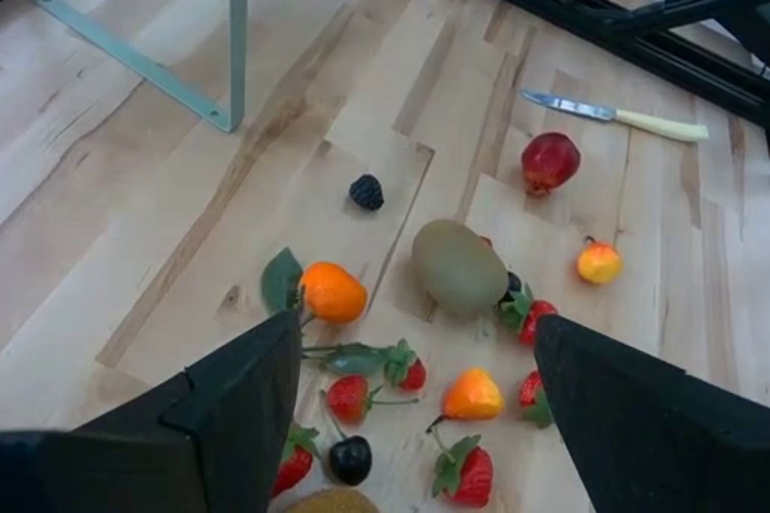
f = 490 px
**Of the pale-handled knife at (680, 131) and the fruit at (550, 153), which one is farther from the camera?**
pale-handled knife

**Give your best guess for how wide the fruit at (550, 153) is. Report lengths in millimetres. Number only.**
47

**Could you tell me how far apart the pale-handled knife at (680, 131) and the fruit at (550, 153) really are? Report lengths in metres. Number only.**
0.217

